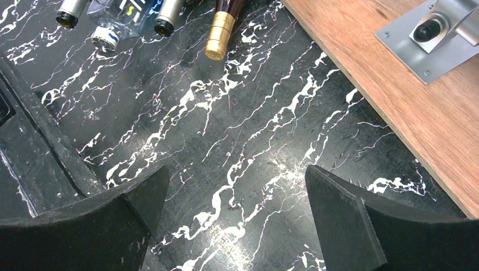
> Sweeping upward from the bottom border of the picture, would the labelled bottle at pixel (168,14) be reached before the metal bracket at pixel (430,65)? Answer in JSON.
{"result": "no"}
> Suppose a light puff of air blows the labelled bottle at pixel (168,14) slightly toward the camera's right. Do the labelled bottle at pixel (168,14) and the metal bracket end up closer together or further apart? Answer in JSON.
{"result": "closer together"}
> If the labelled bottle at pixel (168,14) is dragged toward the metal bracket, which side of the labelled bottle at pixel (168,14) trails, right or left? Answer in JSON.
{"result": "left"}
